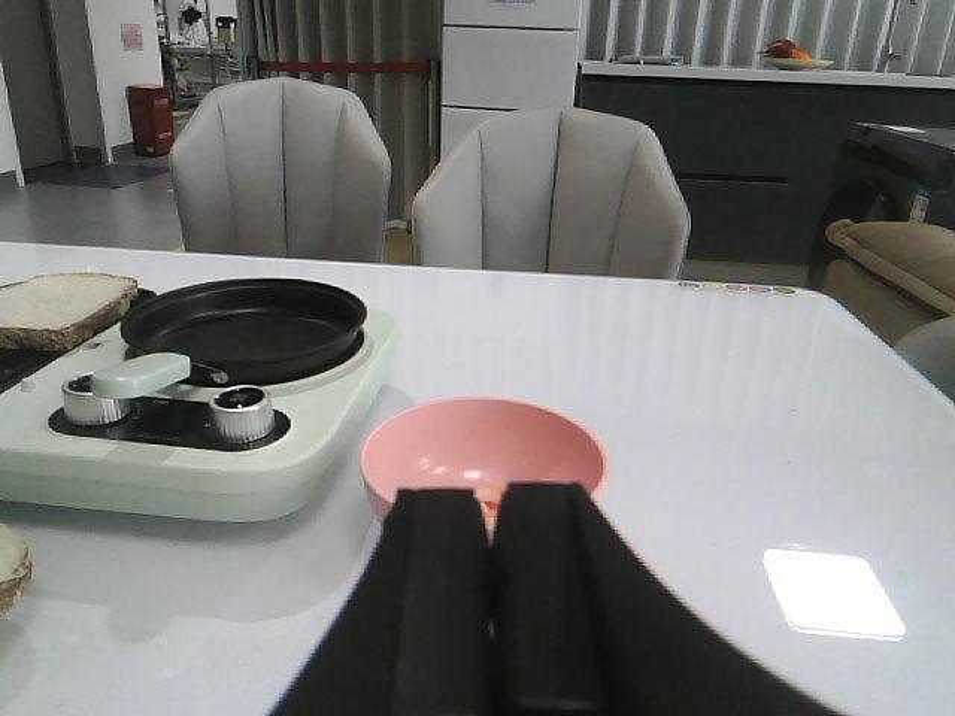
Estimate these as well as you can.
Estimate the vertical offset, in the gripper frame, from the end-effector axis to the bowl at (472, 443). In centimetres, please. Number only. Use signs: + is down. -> 14.1
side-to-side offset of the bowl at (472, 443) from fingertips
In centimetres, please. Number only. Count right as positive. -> -0.6
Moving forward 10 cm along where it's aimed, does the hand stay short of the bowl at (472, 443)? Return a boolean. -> True
